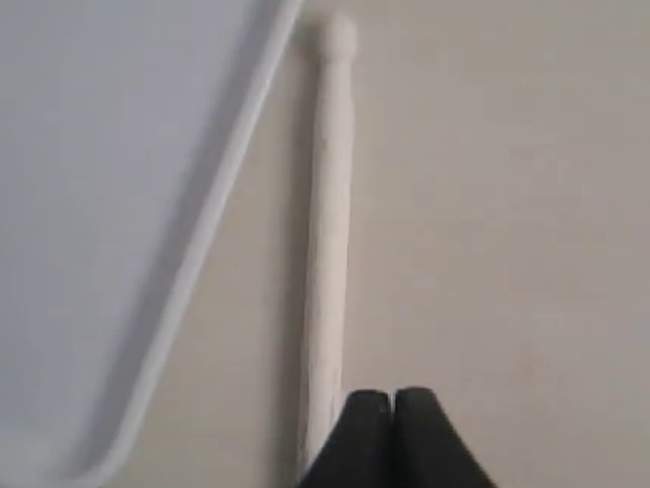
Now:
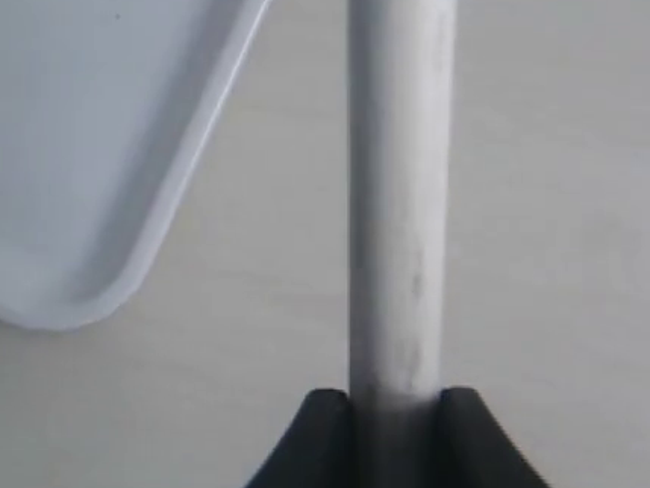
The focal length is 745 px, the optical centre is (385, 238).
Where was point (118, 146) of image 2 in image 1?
[101, 337]
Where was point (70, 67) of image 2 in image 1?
[57, 276]
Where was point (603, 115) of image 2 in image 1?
[516, 263]
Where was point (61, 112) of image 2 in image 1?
[52, 314]
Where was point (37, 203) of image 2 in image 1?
[38, 393]
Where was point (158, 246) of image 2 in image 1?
[141, 419]
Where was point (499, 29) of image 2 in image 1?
[413, 199]
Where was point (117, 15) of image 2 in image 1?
[91, 229]
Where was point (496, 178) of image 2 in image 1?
[428, 328]
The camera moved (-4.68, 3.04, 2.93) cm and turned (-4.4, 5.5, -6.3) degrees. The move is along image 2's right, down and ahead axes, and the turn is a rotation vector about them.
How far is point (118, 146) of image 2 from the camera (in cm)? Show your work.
Same point in image 1: (101, 337)
Lens distortion: small
Corrected for the turn = (101, 337) rotated by (4.4, -5.5, 6.3) degrees = (11, 245)
Shift in x = 11 − 118 = -107 px
Pixels from centre = 11 − 385 = -374 px
Depth = (focal length × move right − pixels from centre × move ahead) / shift = (745 × (-4.68) − (-374) × 2.93) / (-107) = (-3486.6 − (-1095.82)) / (-107) = -2390.78 / (-107) = 22.3 cm
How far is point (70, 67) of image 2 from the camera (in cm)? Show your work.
Same point in image 1: (57, 276)
Lens distortion: small
Corrected for the turn = (57, 276) rotated by (4.4, -5.5, 6.3) degrees = (-32, 177)
Shift in y = 177 − 67 = 110 px
Pixels from centre = 177 − 238 = -61 px
Depth = (focal length × move down − pixels from centre × move ahead) / shift = (745 × 3.04 − (-61) × 2.93) / 110 = (2264.8 − (-178.73)) / 110 = 2443.53 / 110 = 22.2 cm
